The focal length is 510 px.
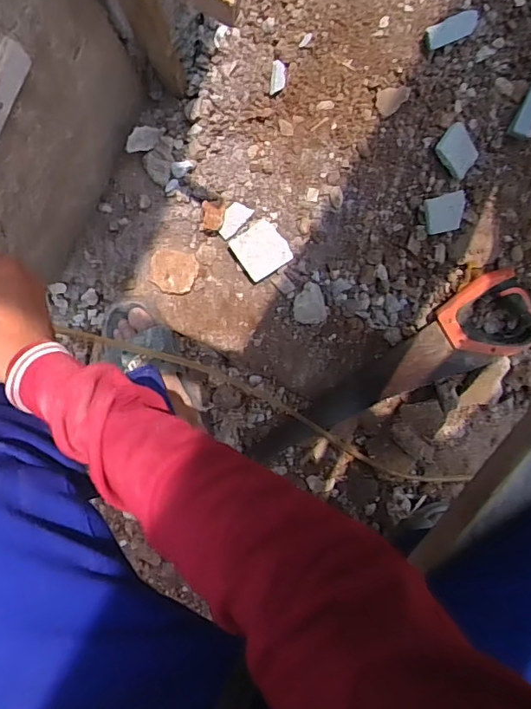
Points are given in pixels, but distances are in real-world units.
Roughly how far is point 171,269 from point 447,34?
477 mm

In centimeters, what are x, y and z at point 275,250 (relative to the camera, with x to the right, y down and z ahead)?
(1.5, -15.3, 74.7)

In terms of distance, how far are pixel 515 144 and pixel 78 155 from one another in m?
0.582

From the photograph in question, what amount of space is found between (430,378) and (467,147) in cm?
34.1

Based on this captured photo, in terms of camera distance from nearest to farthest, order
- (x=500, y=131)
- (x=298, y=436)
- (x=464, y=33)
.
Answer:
1. (x=464, y=33)
2. (x=500, y=131)
3. (x=298, y=436)

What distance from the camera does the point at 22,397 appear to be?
37.7cm

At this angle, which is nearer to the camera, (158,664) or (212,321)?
(158,664)

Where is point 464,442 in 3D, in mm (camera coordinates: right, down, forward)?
(330, 145, 840)

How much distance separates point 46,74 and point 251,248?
0.353m

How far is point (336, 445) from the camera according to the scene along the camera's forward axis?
837 mm

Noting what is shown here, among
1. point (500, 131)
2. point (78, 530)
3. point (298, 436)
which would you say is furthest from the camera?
point (298, 436)

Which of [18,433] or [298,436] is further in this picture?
[298,436]

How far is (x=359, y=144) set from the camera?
697 mm

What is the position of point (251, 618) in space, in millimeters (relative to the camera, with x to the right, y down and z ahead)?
(-8, 157, 309)

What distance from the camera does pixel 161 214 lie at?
0.758 metres

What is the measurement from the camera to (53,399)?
1.196ft

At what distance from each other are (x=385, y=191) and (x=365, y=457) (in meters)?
0.410

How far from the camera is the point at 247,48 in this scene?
0.675 m

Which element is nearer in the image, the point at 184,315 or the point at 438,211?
the point at 438,211

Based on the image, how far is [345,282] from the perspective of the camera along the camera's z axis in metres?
0.783

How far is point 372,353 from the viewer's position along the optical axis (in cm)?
81.5

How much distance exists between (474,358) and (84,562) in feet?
2.024

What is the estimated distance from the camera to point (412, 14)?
62.2 cm
